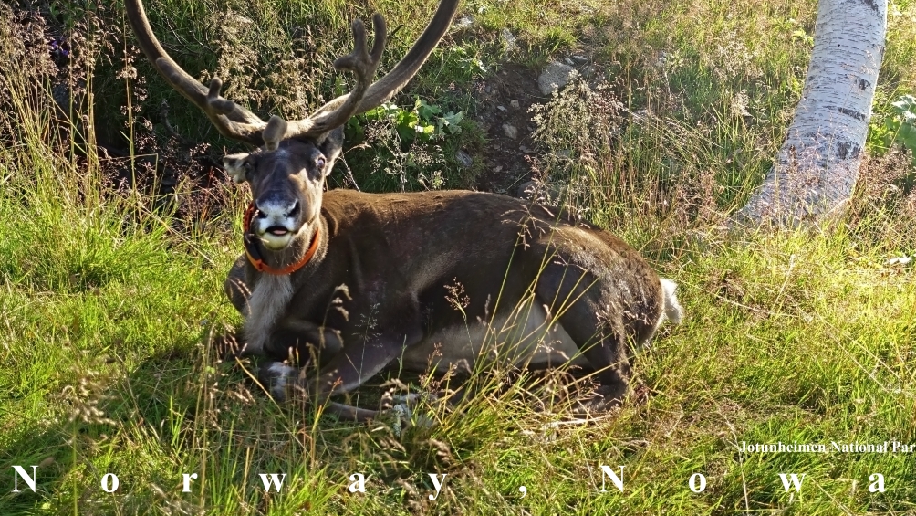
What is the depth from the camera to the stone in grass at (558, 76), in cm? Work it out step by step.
Edges: (563, 63), (543, 94)
Actual size across the view ≈ 29.9 cm
Size in pixels = √((563 - 543)² + (94 - 63)²) = 37 px
Focal length ≈ 1020 px
Depth = focal length × actual size / size in pixels = 1020 × 29.9 / 37 = 824.3 cm
